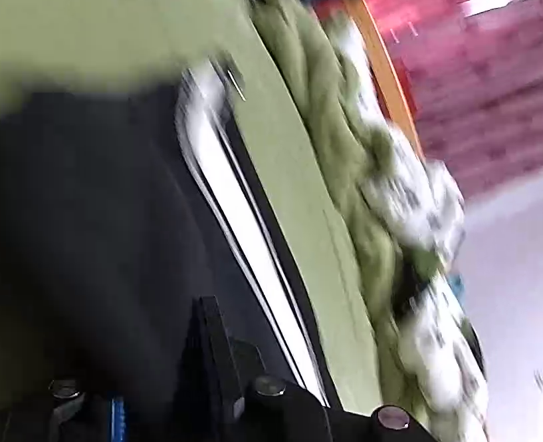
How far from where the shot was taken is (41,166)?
0.294 feet

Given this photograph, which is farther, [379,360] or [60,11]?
[379,360]

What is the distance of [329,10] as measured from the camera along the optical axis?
947 mm

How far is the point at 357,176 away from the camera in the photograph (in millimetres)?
855

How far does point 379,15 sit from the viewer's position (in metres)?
2.150

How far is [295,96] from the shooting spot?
779 millimetres

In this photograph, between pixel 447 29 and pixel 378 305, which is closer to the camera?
pixel 378 305

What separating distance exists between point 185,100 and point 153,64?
5.2 centimetres

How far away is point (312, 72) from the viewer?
2.535ft

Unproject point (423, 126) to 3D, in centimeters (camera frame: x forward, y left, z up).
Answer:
(247.9, -101.0, 58.1)

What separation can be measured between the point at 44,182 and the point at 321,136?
2.443 ft

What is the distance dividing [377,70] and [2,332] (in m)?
1.103

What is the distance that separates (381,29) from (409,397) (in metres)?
1.994

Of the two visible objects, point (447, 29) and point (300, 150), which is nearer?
point (300, 150)

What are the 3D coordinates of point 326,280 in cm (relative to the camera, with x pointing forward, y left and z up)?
(53.2, -7.4, -7.7)

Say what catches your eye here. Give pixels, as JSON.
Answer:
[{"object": "pants", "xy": [92, 221]}]

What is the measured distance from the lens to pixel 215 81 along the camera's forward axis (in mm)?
228

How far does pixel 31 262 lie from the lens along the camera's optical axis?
3.22 inches
